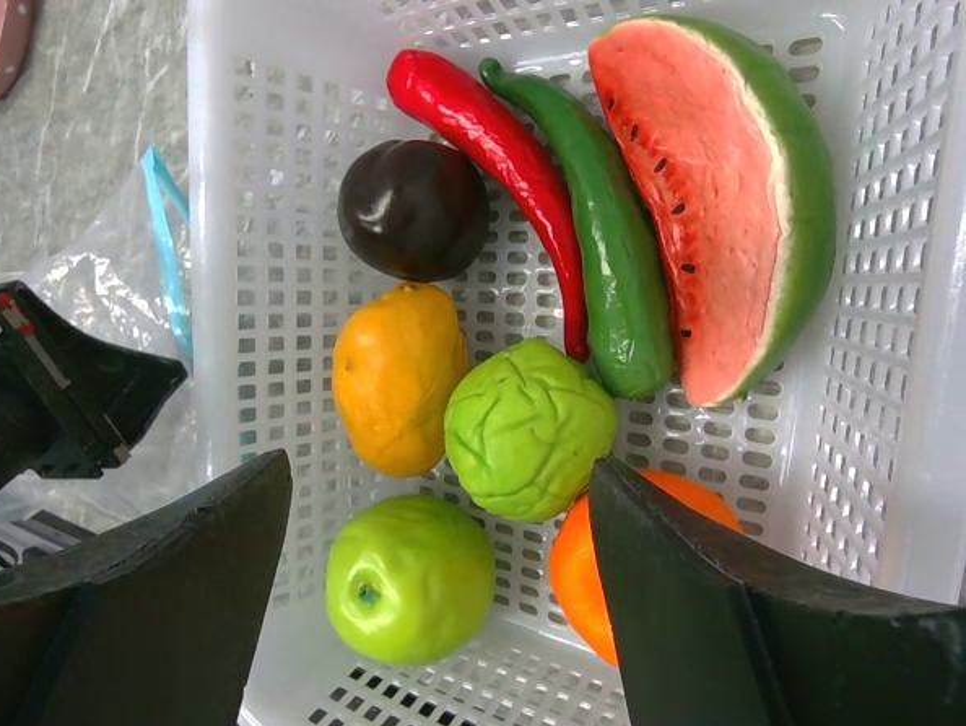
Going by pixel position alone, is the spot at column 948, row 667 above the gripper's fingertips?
No.
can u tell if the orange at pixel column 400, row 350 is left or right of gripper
Left.
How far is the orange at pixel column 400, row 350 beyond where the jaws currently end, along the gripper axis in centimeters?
Around 10.1cm.
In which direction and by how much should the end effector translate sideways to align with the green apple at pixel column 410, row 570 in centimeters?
1.5cm to the left.
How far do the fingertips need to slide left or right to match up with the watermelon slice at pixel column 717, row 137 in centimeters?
9.1cm to the right.
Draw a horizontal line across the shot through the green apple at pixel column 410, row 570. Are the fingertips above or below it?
Above.
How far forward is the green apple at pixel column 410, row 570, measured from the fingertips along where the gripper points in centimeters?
Around 3.2cm.
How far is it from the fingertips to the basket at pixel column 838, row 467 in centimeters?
Around 13.7cm.
